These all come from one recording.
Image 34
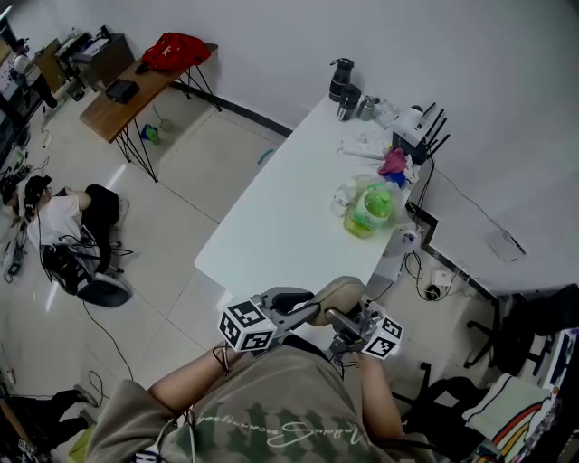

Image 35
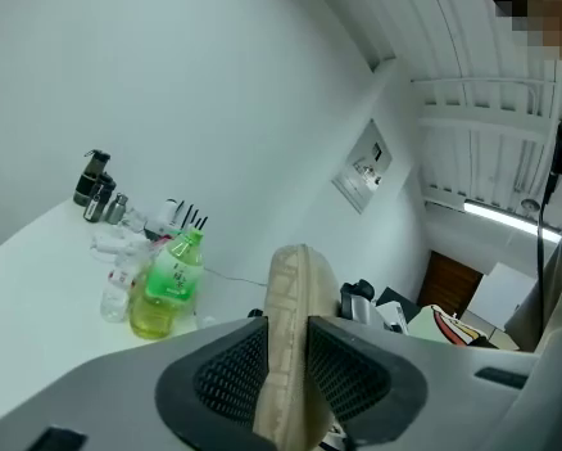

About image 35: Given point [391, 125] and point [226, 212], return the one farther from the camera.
Point [391, 125].
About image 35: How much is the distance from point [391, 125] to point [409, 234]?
207cm.
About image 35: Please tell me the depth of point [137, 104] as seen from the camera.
73cm.
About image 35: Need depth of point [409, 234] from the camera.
277cm.
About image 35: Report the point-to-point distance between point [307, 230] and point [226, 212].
53cm.
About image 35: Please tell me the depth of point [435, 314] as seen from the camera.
73cm.
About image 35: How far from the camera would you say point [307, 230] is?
128cm.
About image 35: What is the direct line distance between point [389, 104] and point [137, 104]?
170cm.
